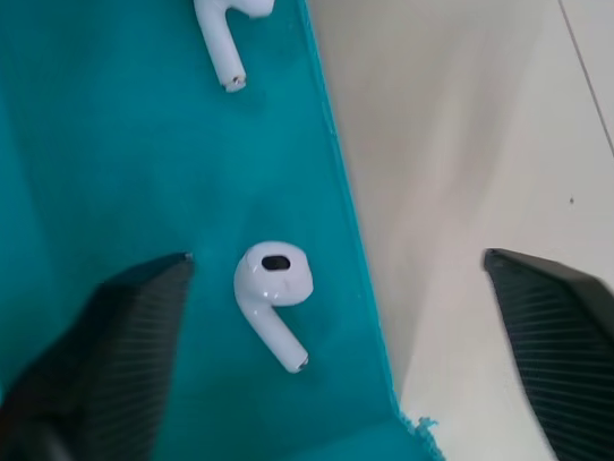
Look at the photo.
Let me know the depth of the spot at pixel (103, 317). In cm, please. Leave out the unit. 6.7
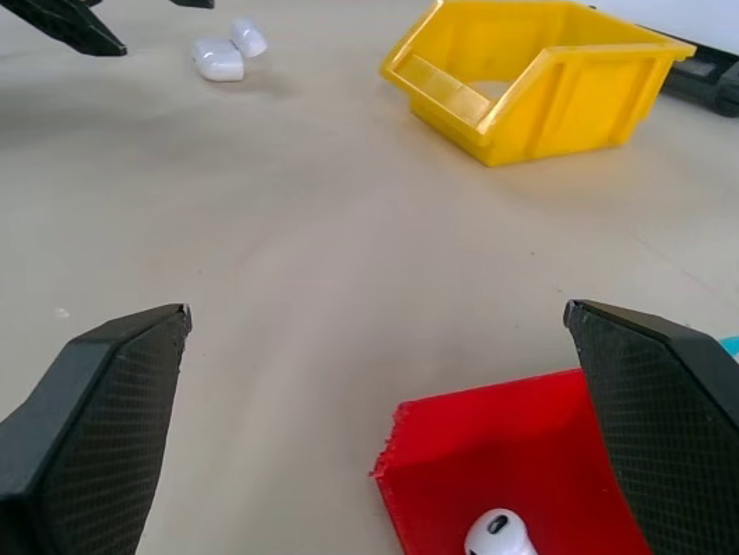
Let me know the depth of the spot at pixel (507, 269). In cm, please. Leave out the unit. 28.9
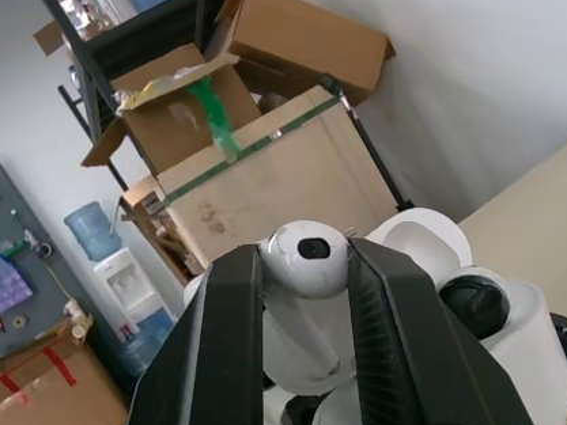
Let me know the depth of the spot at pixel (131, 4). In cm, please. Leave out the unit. 126.0
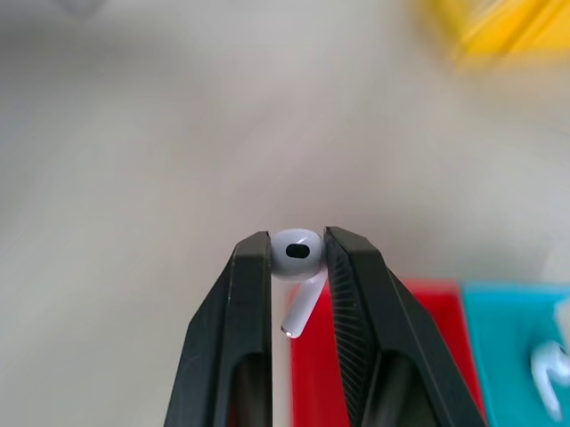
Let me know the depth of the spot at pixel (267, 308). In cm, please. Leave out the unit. 6.7
